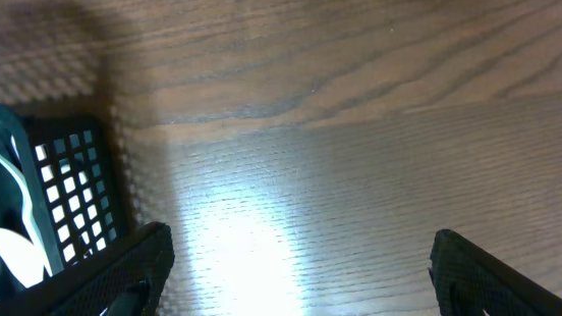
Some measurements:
Along the tool axis, the black basket near (56, 148) sits beyond the tool tip by 10.3 cm.
The sideways correction needed to align the end effector with the black basket near (56, 148) is 14.8 cm to the left.
